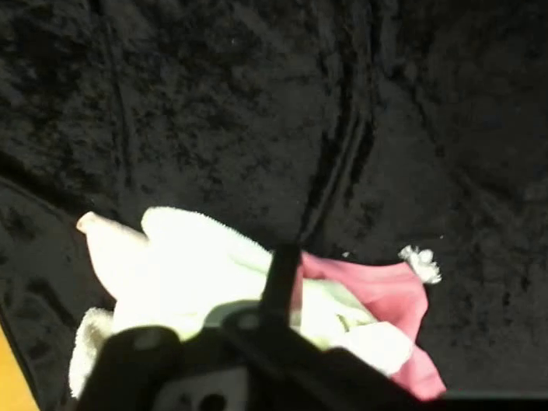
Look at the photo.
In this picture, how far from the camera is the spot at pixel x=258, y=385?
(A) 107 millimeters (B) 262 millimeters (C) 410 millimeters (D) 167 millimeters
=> A
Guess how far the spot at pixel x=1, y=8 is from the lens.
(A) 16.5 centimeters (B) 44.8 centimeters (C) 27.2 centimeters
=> B
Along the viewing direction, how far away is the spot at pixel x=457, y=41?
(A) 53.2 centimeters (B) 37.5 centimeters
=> B
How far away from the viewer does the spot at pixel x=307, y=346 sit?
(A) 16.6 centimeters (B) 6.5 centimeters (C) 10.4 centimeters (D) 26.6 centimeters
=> C
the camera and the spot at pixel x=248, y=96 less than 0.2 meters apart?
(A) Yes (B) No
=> B
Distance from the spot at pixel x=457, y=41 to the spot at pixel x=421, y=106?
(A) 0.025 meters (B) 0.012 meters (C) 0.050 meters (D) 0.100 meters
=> C
